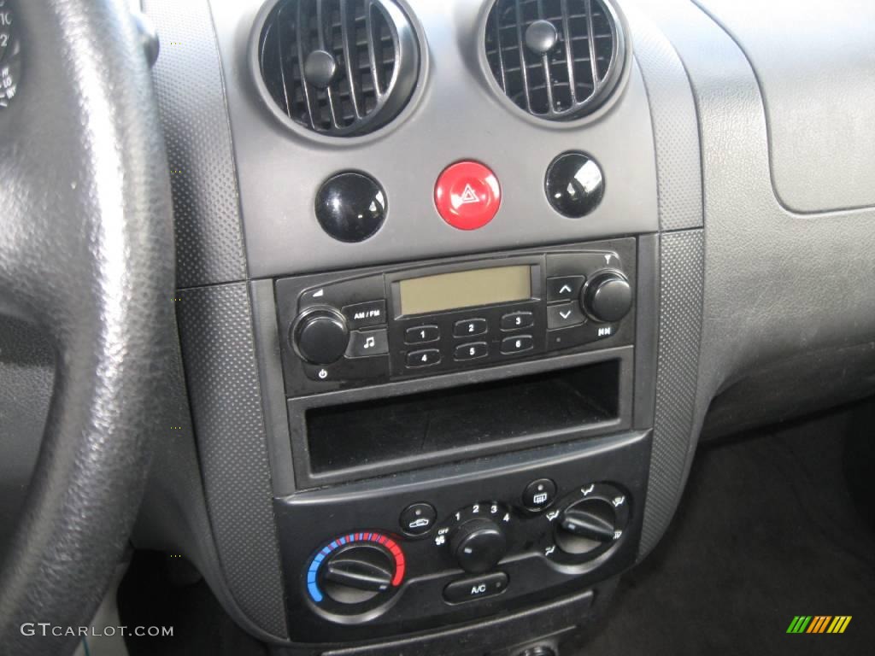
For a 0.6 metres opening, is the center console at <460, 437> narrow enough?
yes
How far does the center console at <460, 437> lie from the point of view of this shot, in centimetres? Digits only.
65.9
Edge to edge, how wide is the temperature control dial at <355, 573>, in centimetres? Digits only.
5.4
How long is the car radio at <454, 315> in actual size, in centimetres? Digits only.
17.2
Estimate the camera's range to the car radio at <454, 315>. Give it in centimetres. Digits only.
61.3
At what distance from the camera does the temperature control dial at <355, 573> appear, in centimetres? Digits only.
65.4
